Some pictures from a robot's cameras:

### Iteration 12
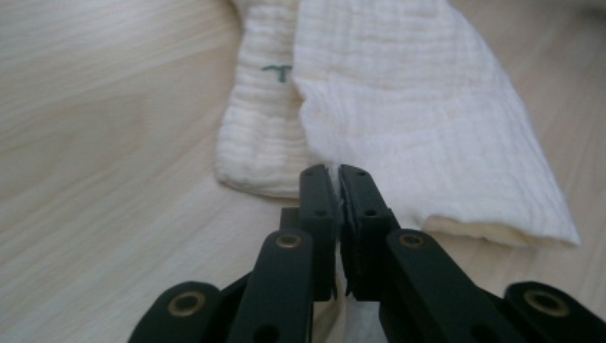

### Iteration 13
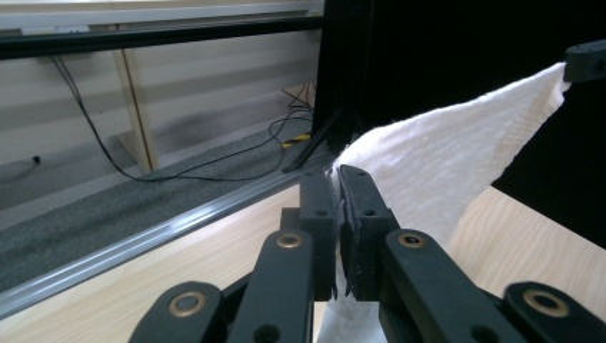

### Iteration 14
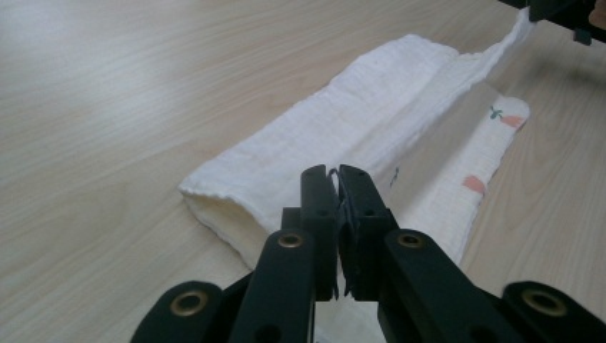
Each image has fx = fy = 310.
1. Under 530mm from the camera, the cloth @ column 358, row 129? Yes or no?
yes
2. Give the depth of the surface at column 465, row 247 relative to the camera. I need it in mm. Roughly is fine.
183mm
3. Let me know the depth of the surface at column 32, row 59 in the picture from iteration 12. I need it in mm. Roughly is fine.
129mm
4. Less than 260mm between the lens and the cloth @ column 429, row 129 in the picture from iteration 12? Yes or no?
yes
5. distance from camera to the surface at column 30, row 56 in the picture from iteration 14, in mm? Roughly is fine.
233mm
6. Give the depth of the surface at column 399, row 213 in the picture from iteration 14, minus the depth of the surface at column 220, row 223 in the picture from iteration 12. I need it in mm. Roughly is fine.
74mm
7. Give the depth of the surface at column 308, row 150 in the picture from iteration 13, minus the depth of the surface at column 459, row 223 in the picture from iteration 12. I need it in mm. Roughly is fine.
1401mm
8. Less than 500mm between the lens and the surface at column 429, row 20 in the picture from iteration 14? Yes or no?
yes
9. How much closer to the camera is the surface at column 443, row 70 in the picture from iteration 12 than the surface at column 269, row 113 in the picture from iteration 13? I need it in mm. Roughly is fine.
1885mm
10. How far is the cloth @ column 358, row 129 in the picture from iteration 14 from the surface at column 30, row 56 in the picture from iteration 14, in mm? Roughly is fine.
252mm
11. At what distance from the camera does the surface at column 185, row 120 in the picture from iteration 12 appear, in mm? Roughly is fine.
132mm
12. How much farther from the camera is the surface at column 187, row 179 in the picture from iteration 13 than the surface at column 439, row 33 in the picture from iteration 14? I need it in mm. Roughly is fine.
1095mm
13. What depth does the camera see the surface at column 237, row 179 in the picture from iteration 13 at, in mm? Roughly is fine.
1509mm
